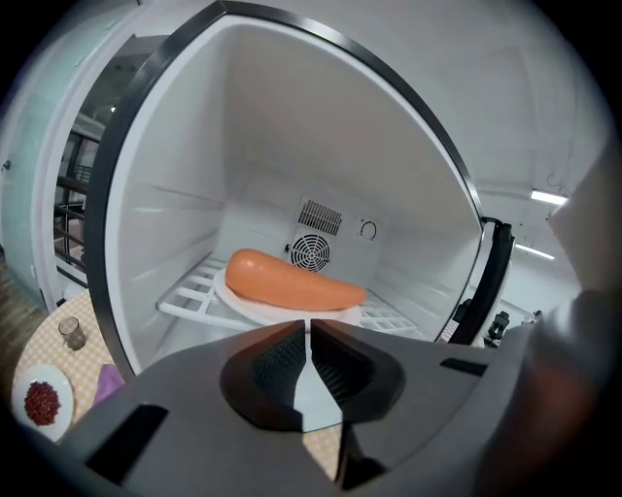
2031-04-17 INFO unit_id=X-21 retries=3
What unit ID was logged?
X-21
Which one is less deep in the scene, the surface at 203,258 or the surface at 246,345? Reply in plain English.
Should be the surface at 246,345.
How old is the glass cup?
I can't tell the cup's age from a photo.
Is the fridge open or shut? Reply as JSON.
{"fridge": "open"}
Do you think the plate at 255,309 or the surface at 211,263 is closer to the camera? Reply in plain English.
The plate at 255,309 is nearer the lens.
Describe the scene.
A gripper is in front of an open, white-lined compartment that looks like a fridge, with a carrot-like item on a white plate on a wire rack. To the left, a table with a checked cloth holds a glass, a purple cloth and a plate of small dark red items. The room around it is bright, with white walls and strip lights.
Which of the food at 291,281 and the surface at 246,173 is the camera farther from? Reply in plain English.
I think the surface at 246,173.
